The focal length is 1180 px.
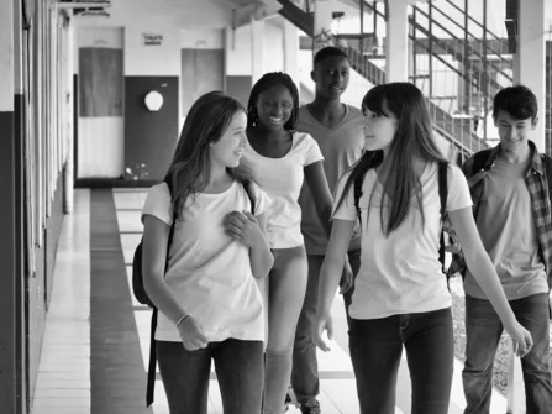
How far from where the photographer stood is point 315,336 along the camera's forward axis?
4.01 metres

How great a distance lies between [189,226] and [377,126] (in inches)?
30.0

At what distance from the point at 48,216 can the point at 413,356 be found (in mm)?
6712

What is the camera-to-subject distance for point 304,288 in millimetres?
5116

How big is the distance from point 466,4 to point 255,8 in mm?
8917

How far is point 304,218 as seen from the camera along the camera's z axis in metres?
5.57

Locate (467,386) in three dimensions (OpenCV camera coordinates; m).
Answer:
(0.81, 0.76, 5.03)

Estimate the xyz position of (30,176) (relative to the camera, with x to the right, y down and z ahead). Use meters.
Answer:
(-1.19, -0.15, 5.71)

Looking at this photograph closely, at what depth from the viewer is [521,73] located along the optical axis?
244 inches

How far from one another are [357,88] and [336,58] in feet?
49.4

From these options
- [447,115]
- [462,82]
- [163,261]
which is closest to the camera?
[163,261]

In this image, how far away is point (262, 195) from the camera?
3750 mm

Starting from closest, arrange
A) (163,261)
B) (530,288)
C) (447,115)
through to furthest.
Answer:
(163,261), (530,288), (447,115)

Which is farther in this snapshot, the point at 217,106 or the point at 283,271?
the point at 283,271

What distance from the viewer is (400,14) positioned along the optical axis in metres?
8.28

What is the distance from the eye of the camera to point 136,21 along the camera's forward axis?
21747 mm

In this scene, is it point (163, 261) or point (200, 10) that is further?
point (200, 10)

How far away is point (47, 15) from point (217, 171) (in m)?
7.56

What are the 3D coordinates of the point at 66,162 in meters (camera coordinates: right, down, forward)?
(-3.03, -0.64, 17.02)

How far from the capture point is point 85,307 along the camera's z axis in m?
9.47

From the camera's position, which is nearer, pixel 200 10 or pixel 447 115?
pixel 447 115

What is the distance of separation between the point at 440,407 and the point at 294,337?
1769 mm

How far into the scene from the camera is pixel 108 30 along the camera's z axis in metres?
21.8
